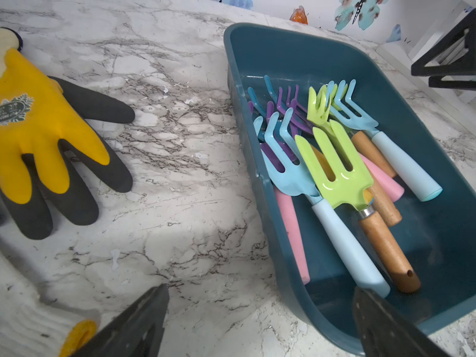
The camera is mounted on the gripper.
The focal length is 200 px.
> If this scene were split into depth-ordered layers for compositing, would the layer for the white knit glove at pixel [43, 331] sit below the layer for the pink handle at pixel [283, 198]?
No.
> Suppose the pink handle and the white knit glove at pixel [43, 331] traded spots. Would the pink handle then be farther from the camera than the white knit glove at pixel [43, 331]?
No.
> Reading across the image the way English is read, which one comes earlier, the white knit glove at pixel [43, 331] or the pink handle?
The white knit glove.
> If you read the photo like a line of Hebrew text, does the white knit glove at pixel [43, 331] come after or before the middle?
After.
> If the gardening glove at pixel [29, 108] were mistakenly moved to exactly where the pink handle is, would it shift to the left or right?
Right.
